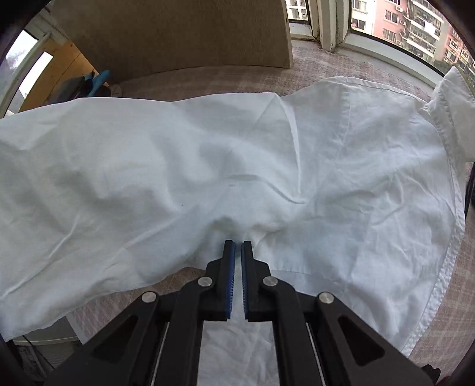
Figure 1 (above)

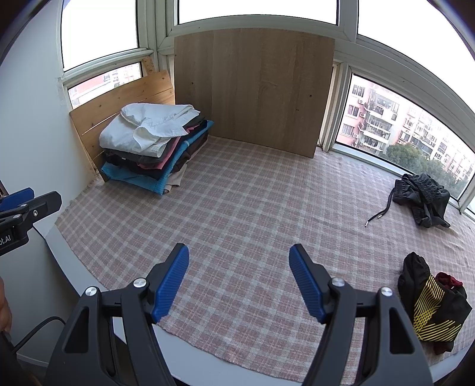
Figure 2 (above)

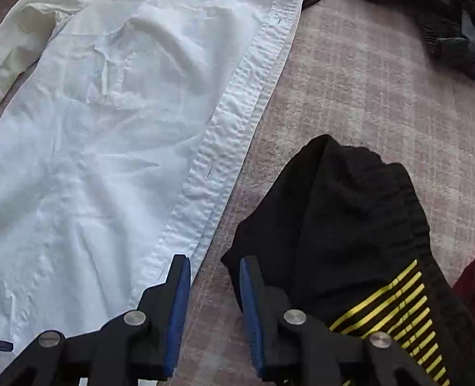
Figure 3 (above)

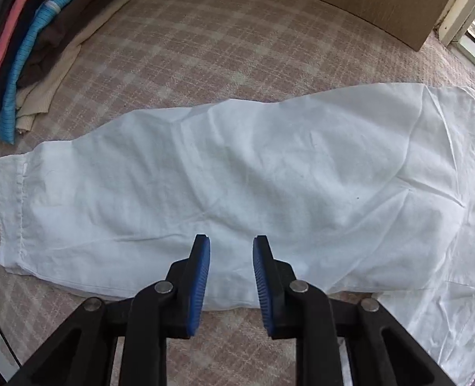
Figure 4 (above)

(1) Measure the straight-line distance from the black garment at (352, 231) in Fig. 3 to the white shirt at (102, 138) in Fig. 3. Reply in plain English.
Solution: It's about 0.182 m.
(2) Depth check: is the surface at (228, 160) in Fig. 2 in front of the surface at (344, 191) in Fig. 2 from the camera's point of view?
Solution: no
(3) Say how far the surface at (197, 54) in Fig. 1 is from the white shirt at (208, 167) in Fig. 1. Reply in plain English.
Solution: I'd say 0.250 m.
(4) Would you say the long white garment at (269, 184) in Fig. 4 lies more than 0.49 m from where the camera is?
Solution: no
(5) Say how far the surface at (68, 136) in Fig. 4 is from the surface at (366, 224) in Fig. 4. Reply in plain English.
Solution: Approximately 0.331 m.
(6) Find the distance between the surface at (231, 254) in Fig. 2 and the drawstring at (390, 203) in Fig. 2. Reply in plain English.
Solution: I'd say 0.484 m.
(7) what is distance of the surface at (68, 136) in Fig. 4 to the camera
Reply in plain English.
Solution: 0.227 m.
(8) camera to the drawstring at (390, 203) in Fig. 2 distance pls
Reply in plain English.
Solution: I'd say 0.403 m.
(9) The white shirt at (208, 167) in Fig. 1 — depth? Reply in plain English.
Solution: Somewhere near 0.146 m.
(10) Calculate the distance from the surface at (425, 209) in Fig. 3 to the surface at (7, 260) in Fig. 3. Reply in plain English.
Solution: I get 0.318 m.
